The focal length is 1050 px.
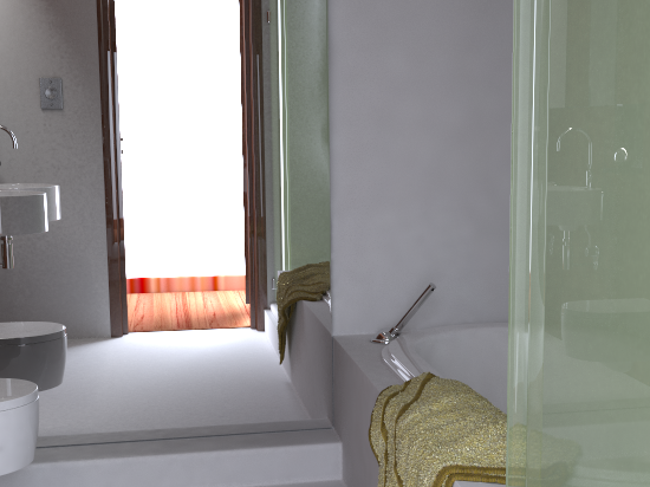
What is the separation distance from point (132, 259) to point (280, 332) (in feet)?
1.76

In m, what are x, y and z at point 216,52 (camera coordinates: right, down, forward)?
(-0.34, -0.60, 3.42)

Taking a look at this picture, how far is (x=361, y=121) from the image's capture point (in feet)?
11.6

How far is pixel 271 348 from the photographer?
11.6 ft

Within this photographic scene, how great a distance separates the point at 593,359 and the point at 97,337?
7.37 feet

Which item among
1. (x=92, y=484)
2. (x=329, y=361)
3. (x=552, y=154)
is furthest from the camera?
(x=329, y=361)

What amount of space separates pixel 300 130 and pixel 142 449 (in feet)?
3.79

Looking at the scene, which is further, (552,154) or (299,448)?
(299,448)

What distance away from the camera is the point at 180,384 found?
3.52 meters

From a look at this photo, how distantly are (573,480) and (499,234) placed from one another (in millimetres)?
2098

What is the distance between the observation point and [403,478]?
2.38 m

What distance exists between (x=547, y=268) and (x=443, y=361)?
69.7 inches

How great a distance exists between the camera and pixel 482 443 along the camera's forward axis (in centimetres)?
216

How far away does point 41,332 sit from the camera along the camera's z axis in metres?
3.43

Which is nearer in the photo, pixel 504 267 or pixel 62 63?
pixel 62 63

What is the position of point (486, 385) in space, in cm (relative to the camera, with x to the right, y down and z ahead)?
(54, 48, 350)

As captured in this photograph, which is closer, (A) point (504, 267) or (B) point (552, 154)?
(B) point (552, 154)

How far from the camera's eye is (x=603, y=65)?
1473 mm

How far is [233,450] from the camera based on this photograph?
341 centimetres

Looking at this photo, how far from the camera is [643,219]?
135 cm

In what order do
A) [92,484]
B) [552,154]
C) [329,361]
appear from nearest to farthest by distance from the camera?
[552,154]
[92,484]
[329,361]

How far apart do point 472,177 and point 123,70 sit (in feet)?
3.92

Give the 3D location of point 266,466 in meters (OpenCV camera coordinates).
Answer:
(-0.19, 0.73, 3.42)
